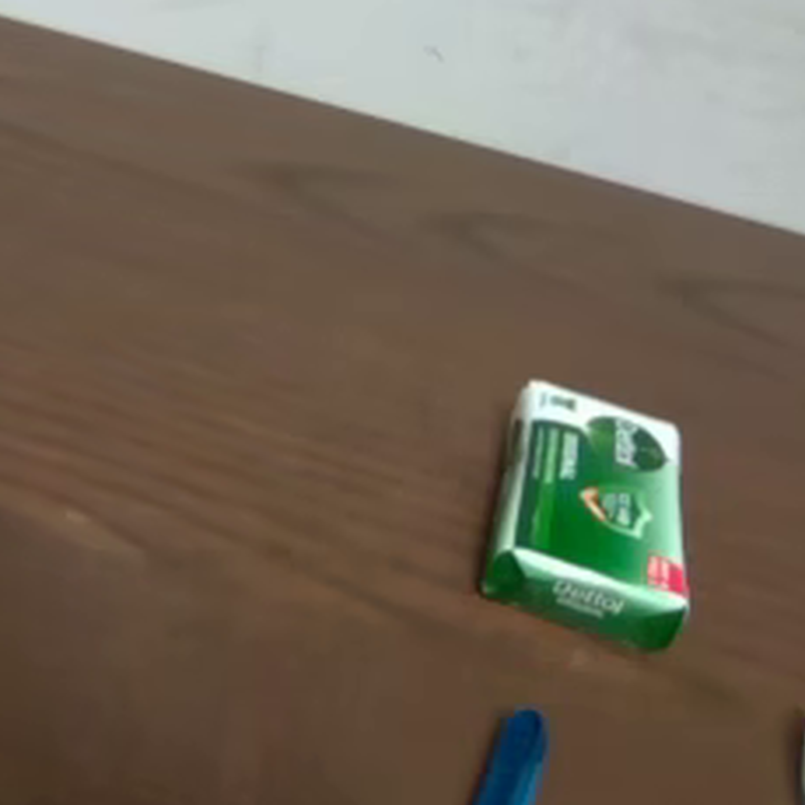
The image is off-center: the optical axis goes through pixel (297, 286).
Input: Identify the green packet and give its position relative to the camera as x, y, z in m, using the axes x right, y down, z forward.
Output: (0.082, 0.079, 0.329)
